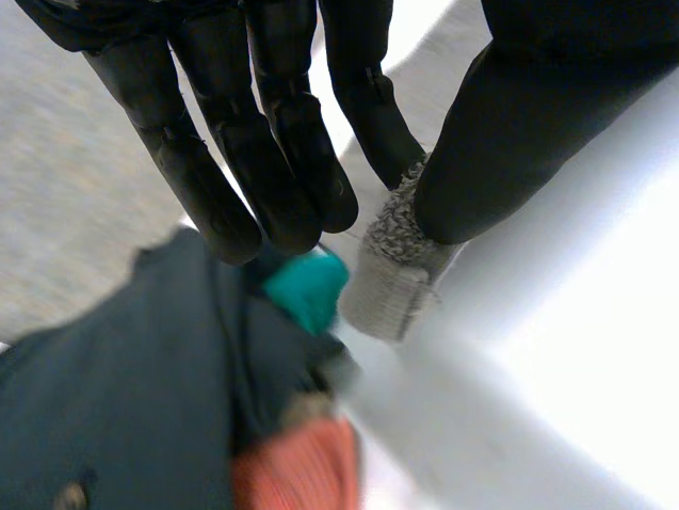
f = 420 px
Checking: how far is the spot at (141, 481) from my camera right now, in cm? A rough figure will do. approximately 20 centimetres
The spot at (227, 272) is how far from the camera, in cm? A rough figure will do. approximately 30 centimetres
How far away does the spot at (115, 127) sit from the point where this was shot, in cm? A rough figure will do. approximately 59 centimetres
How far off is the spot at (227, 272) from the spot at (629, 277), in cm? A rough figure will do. approximately 25 centimetres
